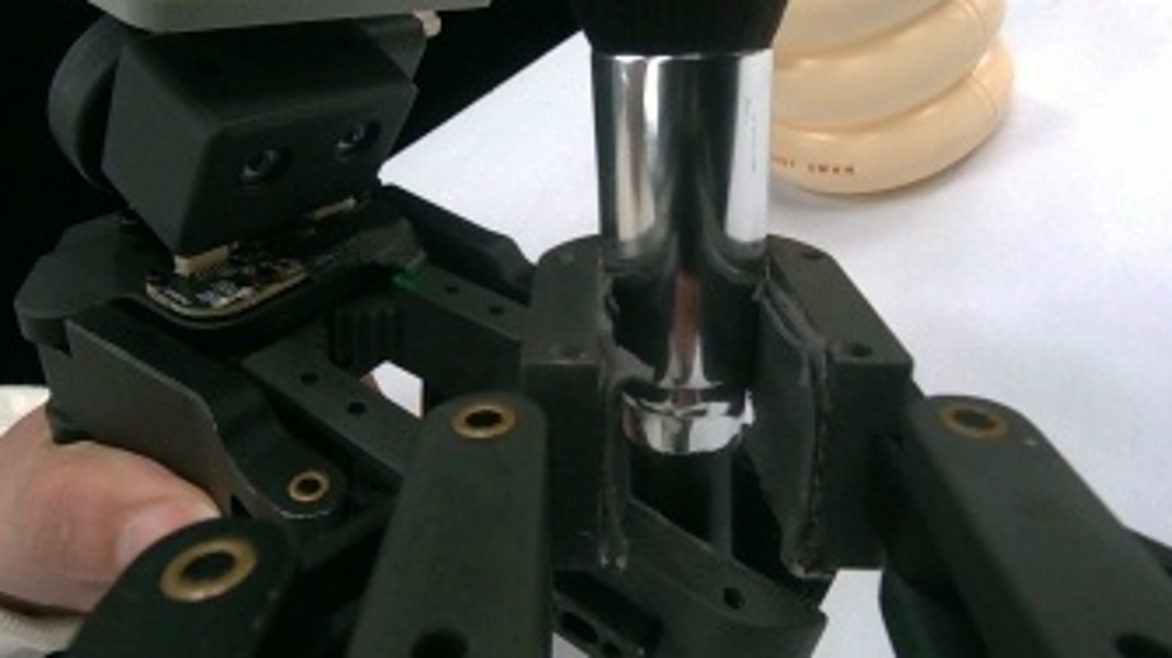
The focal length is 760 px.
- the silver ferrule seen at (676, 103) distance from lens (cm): 8
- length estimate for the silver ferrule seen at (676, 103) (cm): 4
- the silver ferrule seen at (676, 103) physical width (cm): 2
